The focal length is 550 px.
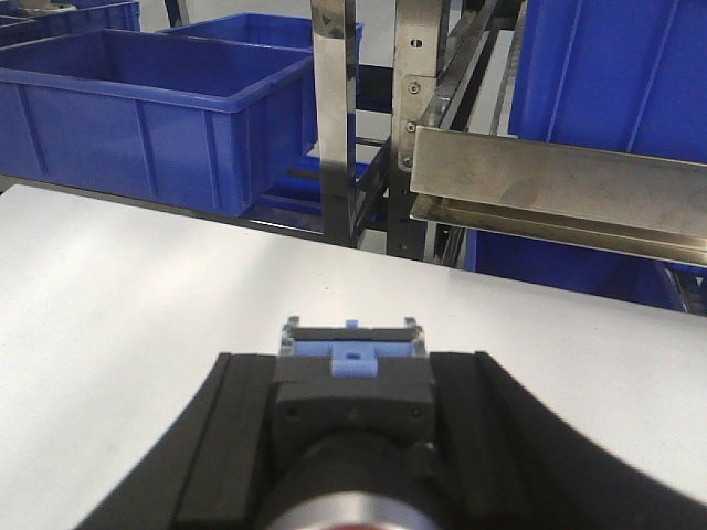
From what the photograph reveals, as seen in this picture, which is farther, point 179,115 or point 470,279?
point 179,115

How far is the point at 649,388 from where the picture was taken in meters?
0.505

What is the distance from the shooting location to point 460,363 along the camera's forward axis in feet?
0.358

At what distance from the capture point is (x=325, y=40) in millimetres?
588

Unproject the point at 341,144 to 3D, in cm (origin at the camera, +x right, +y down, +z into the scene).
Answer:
(-1.2, -12.5, 66.9)

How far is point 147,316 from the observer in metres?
0.578

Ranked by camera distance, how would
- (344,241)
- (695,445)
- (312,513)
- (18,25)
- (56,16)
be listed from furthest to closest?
(56,16) → (18,25) → (344,241) → (695,445) → (312,513)

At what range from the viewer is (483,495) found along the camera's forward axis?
0.248 ft

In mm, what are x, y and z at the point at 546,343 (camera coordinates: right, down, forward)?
(192, 97, 543)

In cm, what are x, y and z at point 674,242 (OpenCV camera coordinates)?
(30.8, -0.3, 52.6)

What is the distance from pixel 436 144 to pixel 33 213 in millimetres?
530

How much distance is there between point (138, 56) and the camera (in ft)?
3.484

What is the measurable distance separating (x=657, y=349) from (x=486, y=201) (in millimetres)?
221

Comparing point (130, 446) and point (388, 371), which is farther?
point (130, 446)

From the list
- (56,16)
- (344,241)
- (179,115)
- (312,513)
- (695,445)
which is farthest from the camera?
(56,16)

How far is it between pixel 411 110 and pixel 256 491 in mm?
605

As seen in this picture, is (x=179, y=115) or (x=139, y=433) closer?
(x=139, y=433)

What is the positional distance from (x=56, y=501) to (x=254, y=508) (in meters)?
0.451

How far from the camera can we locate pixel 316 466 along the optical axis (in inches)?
3.45

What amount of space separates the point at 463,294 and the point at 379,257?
0.107 meters

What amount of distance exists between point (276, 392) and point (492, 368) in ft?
0.138

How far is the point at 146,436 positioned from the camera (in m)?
0.474

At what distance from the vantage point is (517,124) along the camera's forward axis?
50.8cm
